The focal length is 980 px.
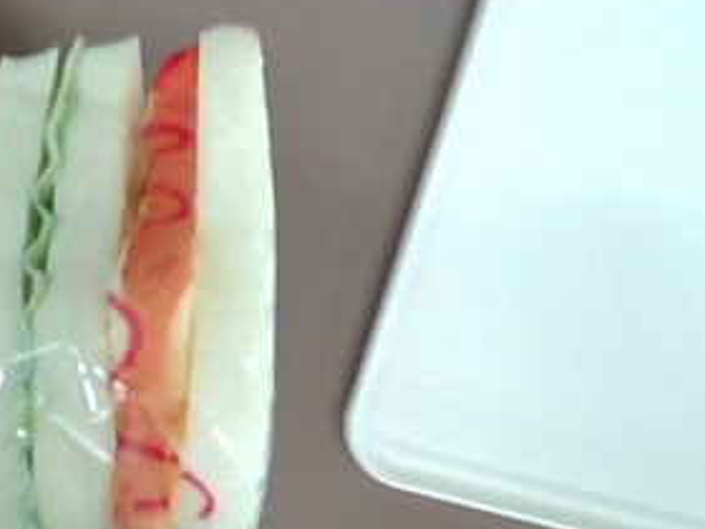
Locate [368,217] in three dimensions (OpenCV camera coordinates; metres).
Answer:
(0.006, -0.021, 0.445)

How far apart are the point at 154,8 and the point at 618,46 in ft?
0.64

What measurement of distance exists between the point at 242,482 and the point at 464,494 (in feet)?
1.25

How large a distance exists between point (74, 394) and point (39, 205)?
0.03 meters

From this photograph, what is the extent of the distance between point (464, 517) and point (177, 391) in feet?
1.29

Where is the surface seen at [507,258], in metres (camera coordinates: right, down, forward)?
(0.068, -0.003, 0.451)

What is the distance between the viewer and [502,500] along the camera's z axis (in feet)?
1.61

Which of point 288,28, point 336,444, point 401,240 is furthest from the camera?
point 336,444

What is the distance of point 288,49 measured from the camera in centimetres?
42.0

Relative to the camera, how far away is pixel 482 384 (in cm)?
47.1

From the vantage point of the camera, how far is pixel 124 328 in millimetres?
126

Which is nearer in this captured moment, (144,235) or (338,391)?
(144,235)

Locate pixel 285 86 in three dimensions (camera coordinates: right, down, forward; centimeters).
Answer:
(-3.0, -7.7, 42.5)

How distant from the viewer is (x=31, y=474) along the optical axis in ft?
0.40

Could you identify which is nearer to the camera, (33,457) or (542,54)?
(33,457)

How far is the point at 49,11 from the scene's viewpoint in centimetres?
40.9

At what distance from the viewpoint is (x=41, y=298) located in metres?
0.13

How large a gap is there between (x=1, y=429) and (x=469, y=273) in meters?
0.34

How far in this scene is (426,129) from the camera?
43.4 centimetres

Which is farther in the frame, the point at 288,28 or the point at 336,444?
the point at 336,444

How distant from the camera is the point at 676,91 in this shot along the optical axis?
430mm

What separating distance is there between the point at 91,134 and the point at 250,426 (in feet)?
0.17

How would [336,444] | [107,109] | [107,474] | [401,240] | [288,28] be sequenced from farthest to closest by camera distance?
[336,444] > [401,240] > [288,28] > [107,109] > [107,474]
